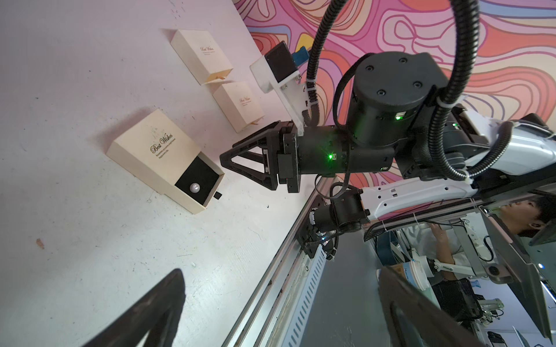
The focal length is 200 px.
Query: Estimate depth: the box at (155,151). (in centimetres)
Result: 25.1 cm
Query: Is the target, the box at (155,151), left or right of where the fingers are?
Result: left
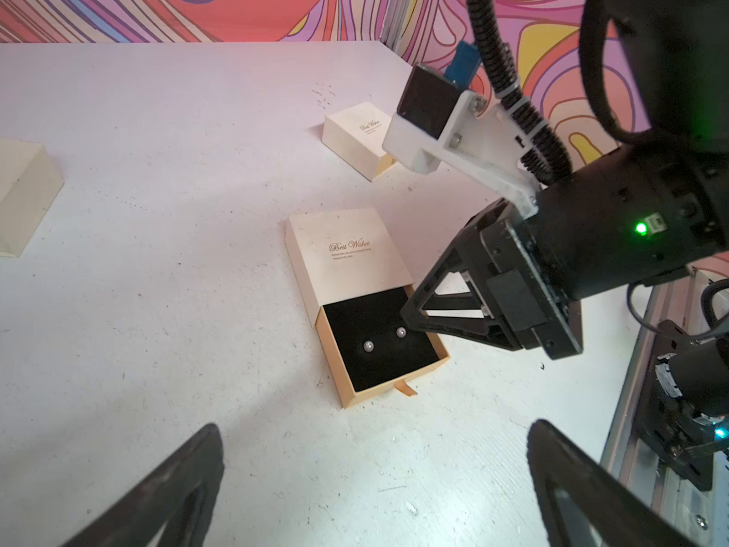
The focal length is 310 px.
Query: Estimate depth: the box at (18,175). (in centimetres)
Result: 21.4 cm
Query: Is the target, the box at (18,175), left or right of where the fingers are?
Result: left
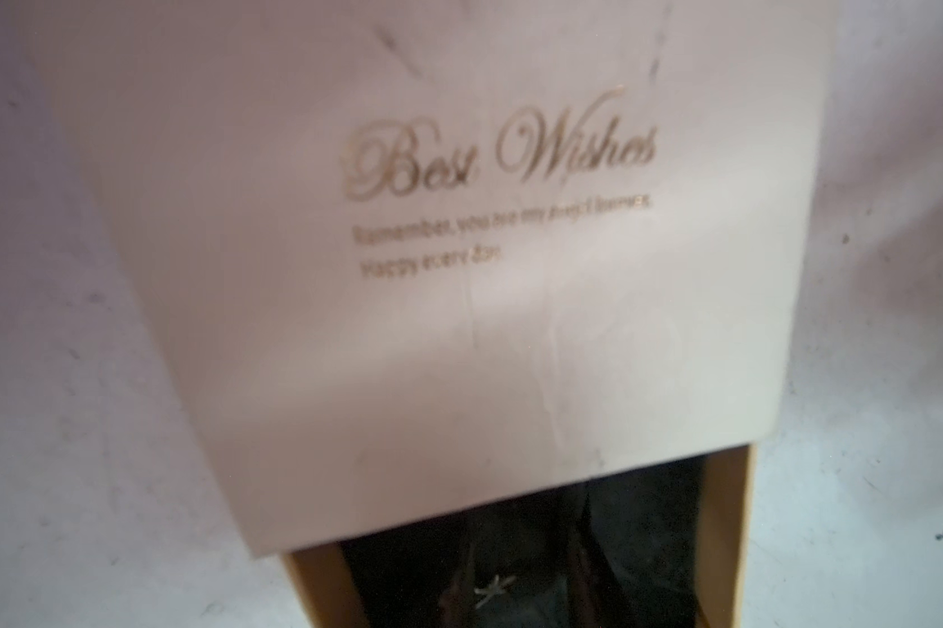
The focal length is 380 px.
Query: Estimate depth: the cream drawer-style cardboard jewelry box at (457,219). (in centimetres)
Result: 5.5 cm
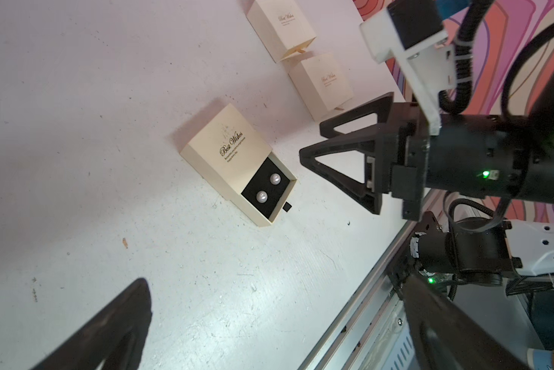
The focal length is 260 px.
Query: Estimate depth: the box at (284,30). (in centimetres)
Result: 41.7 cm
